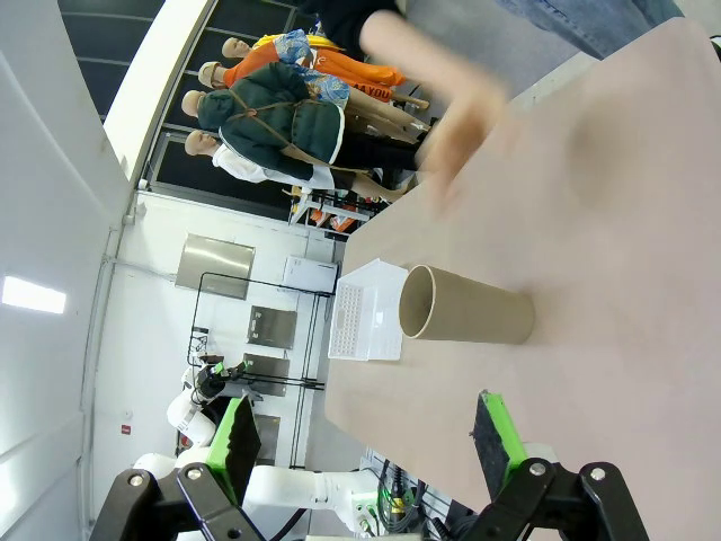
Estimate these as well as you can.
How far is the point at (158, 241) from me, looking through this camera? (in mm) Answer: 4003 millimeters, roughly.
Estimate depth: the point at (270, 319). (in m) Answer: It's roughly 4.230 meters from the lens.
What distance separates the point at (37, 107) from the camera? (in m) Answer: 1.544 meters or so.
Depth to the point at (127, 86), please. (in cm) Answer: Looks like 354.6 centimeters.
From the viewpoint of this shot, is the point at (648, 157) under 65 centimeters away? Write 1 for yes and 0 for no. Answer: 1
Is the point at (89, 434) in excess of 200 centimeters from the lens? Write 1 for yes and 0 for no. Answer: 1
